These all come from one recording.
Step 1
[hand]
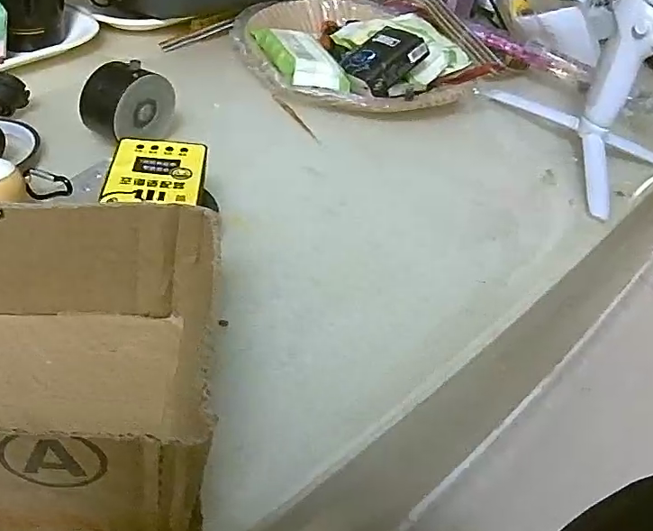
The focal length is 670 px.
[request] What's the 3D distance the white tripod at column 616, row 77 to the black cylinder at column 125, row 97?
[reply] approximately 42.3 centimeters
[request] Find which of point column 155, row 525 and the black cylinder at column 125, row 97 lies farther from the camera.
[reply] the black cylinder at column 125, row 97
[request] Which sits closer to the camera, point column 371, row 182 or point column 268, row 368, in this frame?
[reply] point column 268, row 368
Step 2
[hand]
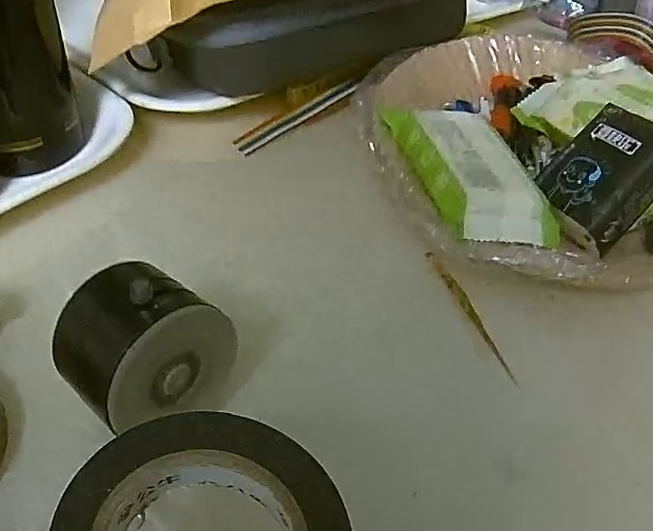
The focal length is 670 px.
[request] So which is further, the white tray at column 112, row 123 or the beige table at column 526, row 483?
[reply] the white tray
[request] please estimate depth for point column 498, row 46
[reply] approximately 43.9 centimeters
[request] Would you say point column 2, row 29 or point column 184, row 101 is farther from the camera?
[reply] point column 184, row 101
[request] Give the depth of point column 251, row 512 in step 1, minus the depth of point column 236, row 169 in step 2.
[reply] -10.2 centimeters
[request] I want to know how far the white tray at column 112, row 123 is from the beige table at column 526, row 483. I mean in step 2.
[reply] approximately 30.7 centimeters
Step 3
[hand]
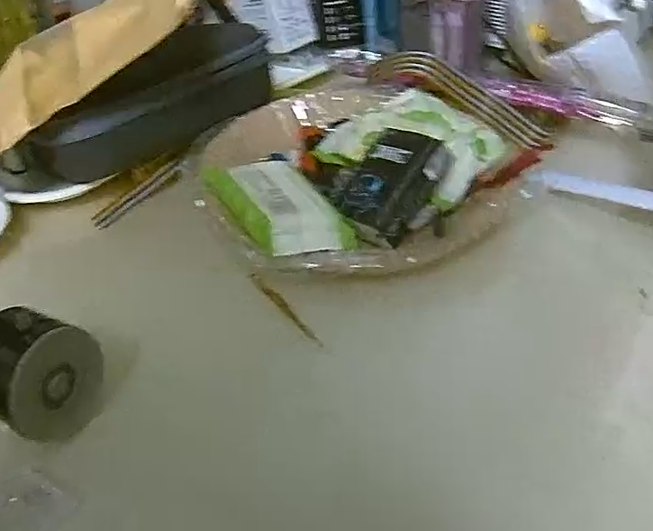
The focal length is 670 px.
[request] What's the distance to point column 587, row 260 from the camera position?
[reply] approximately 41.9 centimeters
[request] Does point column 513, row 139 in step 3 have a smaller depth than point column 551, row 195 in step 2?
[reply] no
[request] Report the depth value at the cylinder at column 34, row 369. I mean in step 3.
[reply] approximately 27.7 centimeters
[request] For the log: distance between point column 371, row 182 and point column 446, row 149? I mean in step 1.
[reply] approximately 10.2 centimeters
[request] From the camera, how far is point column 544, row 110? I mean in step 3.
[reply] approximately 56.1 centimeters
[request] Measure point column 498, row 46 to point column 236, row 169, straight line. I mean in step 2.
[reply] approximately 20.5 centimeters
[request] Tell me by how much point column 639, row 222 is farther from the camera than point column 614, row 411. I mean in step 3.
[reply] approximately 13.8 centimeters
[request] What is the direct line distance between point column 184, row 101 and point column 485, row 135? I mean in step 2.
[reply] approximately 17.9 centimeters
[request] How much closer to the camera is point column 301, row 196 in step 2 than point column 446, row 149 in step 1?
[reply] 20.1 centimeters
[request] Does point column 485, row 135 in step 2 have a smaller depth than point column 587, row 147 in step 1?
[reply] yes
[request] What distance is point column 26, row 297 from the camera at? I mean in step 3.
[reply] approximately 39.8 centimeters
